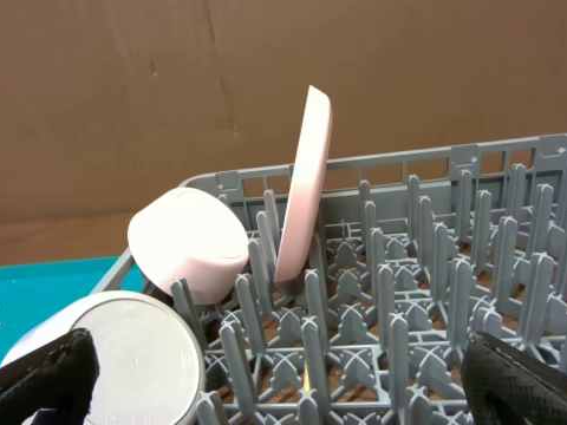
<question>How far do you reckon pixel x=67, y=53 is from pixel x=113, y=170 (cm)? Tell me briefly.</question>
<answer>Straight-line distance, pixel x=67, y=53 to pixel x=113, y=170: 19.3 centimetres.</answer>
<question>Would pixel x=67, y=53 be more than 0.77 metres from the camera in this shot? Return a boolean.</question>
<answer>false</answer>
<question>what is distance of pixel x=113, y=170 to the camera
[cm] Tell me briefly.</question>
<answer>The camera sees pixel x=113, y=170 at a depth of 65.8 centimetres.</answer>
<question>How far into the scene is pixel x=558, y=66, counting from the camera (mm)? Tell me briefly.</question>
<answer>From where the picture was taken, pixel x=558, y=66 is about 505 millimetres away.</answer>
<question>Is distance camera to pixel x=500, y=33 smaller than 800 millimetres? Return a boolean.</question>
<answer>true</answer>
